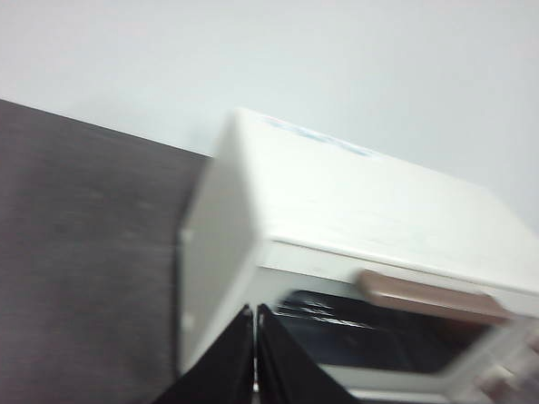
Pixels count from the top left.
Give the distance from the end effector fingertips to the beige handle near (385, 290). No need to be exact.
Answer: The gap is 18 cm.
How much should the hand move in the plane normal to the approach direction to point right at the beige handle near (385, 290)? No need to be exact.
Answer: Move 9 cm to the right and 7 cm down.
